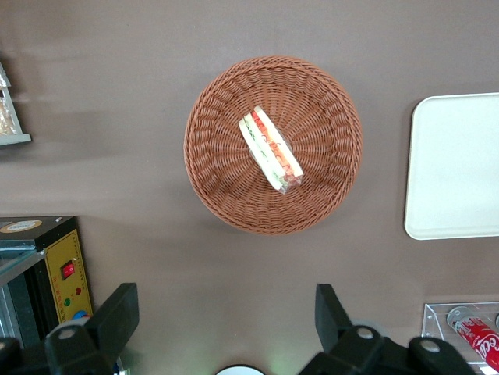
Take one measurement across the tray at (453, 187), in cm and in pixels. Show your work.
True size ~ 26.7 cm
Edges: (452, 95), (452, 237)
Apparent size = 237 - 95 = 142 px
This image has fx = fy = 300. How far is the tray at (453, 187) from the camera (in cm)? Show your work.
Distance = focal length * true size / apparent size = 300 * 26.7 / 142 = 56.4 cm
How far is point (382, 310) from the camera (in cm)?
63.4
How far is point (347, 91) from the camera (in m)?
0.524
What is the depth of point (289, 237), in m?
0.596
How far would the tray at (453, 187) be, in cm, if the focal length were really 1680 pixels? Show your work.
Distance = focal length * true size / apparent size = 1680 * 26.7 / 142 = 315.9 cm
